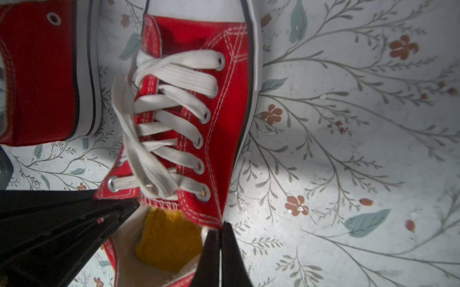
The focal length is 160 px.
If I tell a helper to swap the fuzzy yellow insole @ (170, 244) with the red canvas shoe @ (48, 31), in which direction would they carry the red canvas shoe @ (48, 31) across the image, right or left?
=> right
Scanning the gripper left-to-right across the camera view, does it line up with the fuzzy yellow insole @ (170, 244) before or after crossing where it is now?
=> before
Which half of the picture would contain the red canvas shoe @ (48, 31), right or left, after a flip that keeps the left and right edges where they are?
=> left
